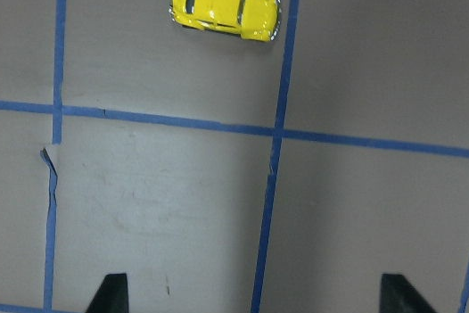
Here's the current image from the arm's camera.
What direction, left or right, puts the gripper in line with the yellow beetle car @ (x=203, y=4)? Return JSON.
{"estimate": "left"}
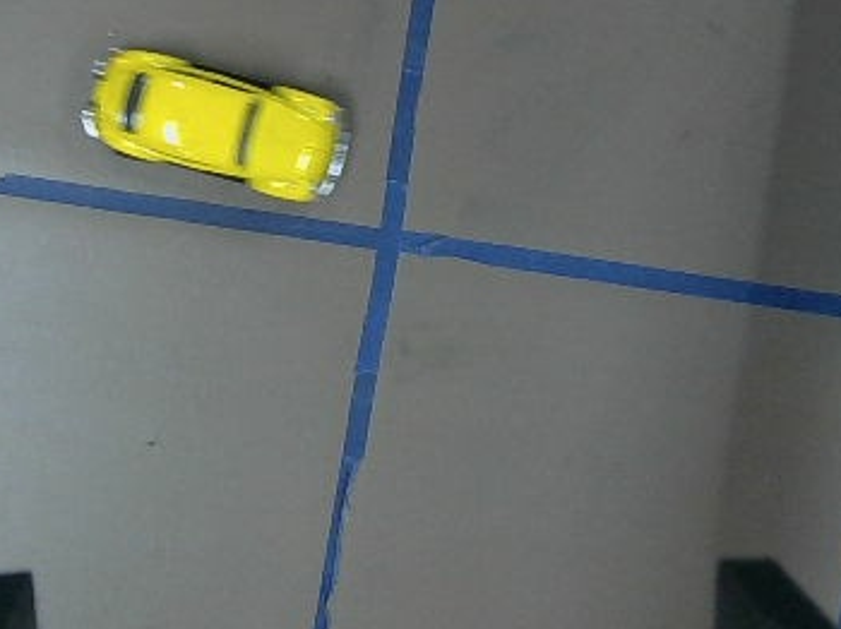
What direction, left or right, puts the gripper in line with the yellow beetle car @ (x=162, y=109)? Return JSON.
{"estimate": "left"}
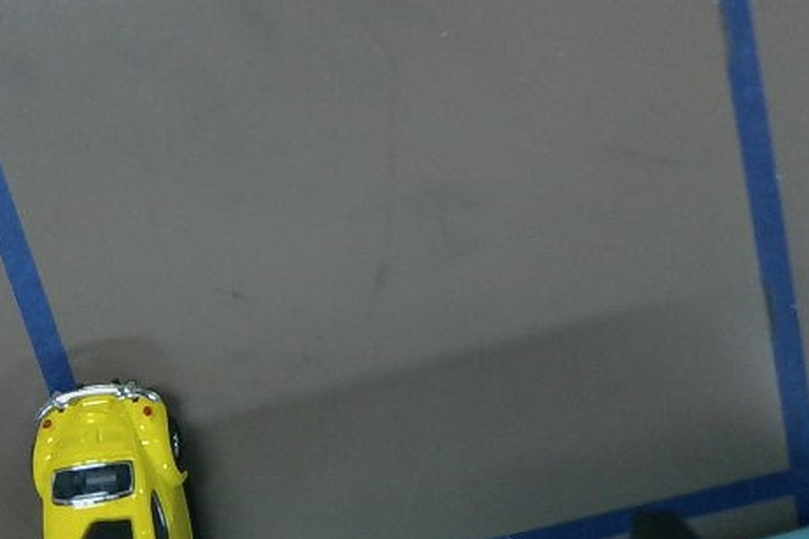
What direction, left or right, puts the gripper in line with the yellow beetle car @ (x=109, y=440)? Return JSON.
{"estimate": "left"}
